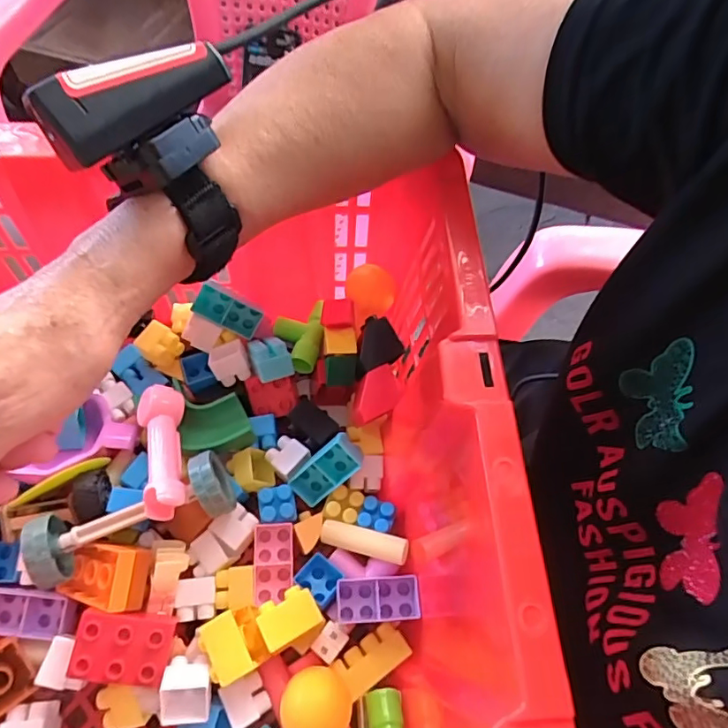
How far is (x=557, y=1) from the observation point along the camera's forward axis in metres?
0.24

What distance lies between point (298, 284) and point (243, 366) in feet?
0.29

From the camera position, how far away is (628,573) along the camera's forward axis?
274 millimetres

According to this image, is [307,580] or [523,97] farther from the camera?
[307,580]

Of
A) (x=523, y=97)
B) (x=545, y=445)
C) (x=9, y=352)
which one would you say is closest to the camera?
(x=9, y=352)

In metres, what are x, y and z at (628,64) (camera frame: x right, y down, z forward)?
(0.108, -0.122, 0.216)

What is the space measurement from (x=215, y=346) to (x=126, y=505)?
122mm

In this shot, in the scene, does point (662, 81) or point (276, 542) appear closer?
point (662, 81)

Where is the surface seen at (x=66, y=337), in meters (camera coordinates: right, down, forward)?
(-0.110, -0.010, 0.195)

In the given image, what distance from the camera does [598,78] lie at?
8.89 inches

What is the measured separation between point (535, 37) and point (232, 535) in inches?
12.30

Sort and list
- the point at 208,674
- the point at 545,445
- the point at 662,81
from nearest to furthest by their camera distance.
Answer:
1. the point at 662,81
2. the point at 208,674
3. the point at 545,445

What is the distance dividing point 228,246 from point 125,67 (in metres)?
0.08

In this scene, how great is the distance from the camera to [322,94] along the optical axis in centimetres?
24.4

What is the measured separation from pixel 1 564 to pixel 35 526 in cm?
6.4

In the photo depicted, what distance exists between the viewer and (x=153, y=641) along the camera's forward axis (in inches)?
10.90

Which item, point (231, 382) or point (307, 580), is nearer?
point (307, 580)

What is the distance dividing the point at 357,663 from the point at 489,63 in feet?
1.08

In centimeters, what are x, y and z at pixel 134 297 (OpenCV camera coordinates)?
(-9.2, -2.7, 21.4)

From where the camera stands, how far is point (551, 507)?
0.36 meters

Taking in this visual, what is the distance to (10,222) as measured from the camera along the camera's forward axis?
33.6 cm

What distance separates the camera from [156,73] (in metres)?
0.20

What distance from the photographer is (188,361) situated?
0.39 meters
